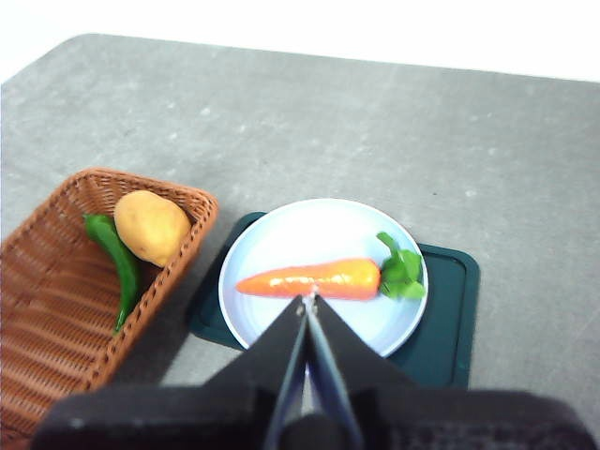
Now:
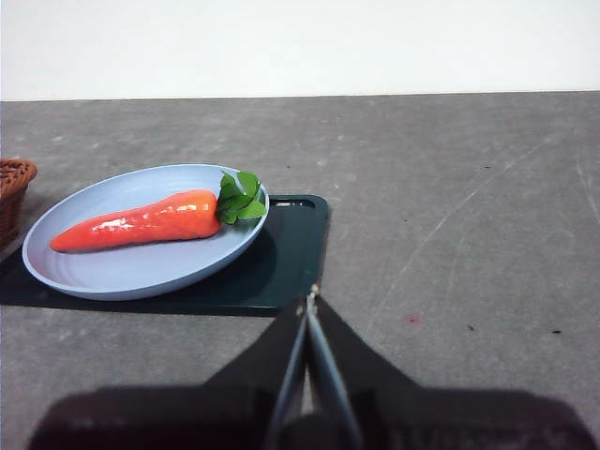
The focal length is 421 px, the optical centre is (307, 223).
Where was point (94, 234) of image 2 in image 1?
[273, 287]
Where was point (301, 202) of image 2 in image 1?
[451, 260]
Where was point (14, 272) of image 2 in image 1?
[207, 304]
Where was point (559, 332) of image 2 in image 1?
out of view
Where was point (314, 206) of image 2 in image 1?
[465, 270]
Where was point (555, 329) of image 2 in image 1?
out of view
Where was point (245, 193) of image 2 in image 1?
[406, 265]
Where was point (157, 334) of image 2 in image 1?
hidden
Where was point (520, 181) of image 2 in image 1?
out of view
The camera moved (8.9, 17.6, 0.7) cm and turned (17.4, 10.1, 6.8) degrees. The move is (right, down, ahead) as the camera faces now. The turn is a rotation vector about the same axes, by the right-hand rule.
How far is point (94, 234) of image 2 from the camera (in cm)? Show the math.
In image 1: (273, 287)
Lens distortion: small
Corrected for the turn = (273, 287) rotated by (-17.4, -10.1, -6.8) degrees = (206, 442)
Disparity in y = 442 - 234 = 208 px
Pixels from centre = 442 - 223 = 219 px
Depth = (focal length × move down - pixels from centre × move ahead) / disparity = (421 × 17.6 - 219 × 0.7) / 208 = (7409.6 - 153.3) / 208 = 7256.3 / 208 = 34.9 cm
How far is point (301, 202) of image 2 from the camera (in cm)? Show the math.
In image 1: (451, 260)
Lens distortion: small
Corrected for the turn = (451, 260) rotated by (-17.4, -10.1, -6.8) degrees = (390, 378)
Disparity in y = 378 - 202 = 176 px
Pixels from centre = 378 - 223 = 155 px
Depth = (focal length × move down - pixels from centre × move ahead) / disparity = (421 × 17.6 - 155 × 0.7) / 176 = (7409.6 - 108.5) / 176 = 7301.1 / 176 = 41.5 cm
